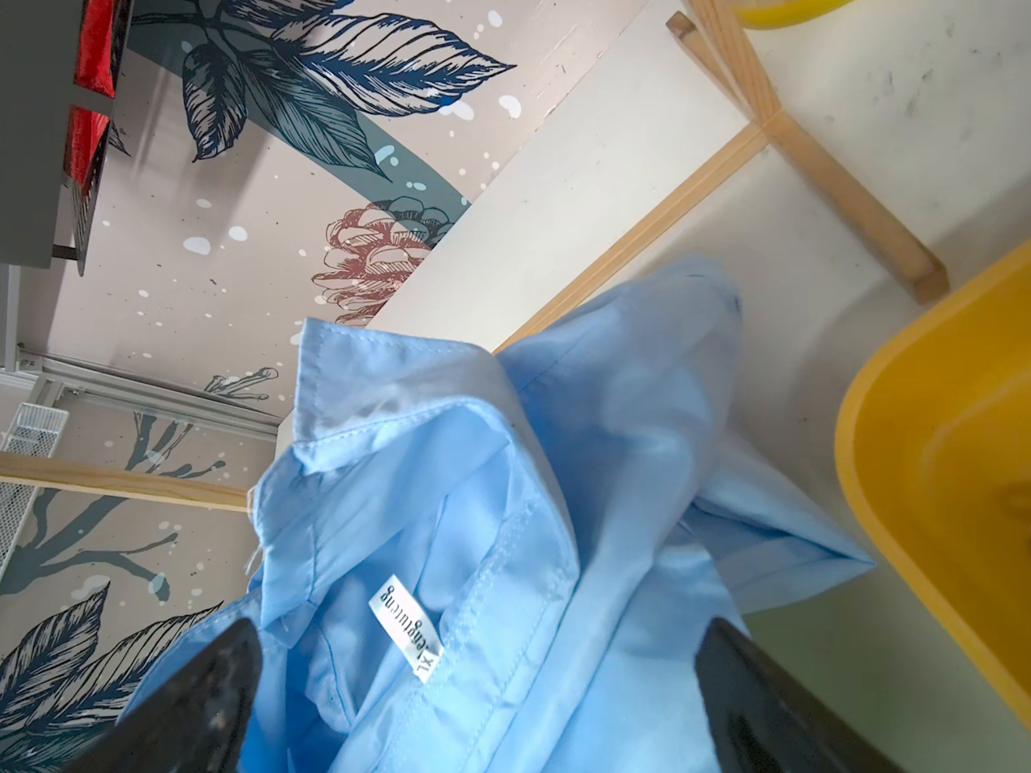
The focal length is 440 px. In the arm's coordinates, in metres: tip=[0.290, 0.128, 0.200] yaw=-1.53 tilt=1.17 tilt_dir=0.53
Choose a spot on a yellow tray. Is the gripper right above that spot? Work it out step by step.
Yellow tray: pixel (969, 427)
Where the gripper would land: (669, 640)
Error right in the picture ≈ 0.092 m
Error up in the picture ≈ 0.071 m
Picture right, in the arm's axes = (cos(yaw), sin(yaw)) = (cos(-1.53), sin(-1.53)) = (0.041, -0.999)
Picture up, in the arm's axes = (-sin(yaw), cos(yaw)) = (0.999, 0.041)
Move = error right × picture right + error up × picture up = 0.092 × (0.041, -0.999) + 0.071 × (0.999, 0.041) = (0.075, -0.089) m
New position = tip + move = (0.290, 0.128) + (0.075, -0.089) = (0.365, 0.039) m
Distance to move = √(0.075² + (-0.089)²) = 0.116 m
Lined up (within 0.02 m)? 0.116 ≥ 0.02, so no
